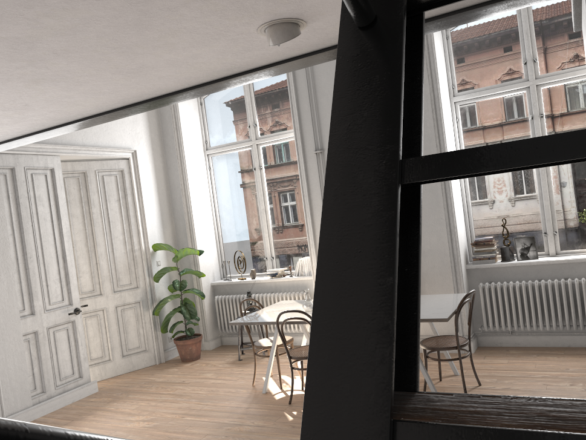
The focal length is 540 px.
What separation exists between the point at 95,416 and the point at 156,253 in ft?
8.35

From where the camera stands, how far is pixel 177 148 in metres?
7.69

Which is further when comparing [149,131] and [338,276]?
[149,131]

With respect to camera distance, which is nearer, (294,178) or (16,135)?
(16,135)

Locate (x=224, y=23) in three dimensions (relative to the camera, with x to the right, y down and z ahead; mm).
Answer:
(-234, -666, 1825)

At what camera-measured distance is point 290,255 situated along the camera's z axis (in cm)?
756

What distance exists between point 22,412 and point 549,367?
17.4 ft

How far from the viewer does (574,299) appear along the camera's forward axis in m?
5.70

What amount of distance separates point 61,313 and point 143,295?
1.31 m

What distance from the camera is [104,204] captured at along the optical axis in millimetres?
7001

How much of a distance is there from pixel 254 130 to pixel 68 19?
19.9ft

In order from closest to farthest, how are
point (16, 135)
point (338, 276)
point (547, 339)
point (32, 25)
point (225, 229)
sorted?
point (338, 276) → point (32, 25) → point (16, 135) → point (547, 339) → point (225, 229)

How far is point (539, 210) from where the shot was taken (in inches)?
237

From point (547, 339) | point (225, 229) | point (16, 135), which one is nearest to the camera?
point (16, 135)

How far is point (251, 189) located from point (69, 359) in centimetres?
328

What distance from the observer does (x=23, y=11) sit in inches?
60.5

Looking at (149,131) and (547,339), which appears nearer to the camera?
(547,339)

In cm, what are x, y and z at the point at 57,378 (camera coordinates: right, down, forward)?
(-262, 177, 595)

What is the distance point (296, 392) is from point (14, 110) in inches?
152

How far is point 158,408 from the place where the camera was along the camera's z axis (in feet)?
17.9

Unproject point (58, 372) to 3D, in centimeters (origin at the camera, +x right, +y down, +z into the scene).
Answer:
(-262, 171, 597)

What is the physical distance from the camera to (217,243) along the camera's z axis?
8084 mm

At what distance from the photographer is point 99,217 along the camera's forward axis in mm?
6925
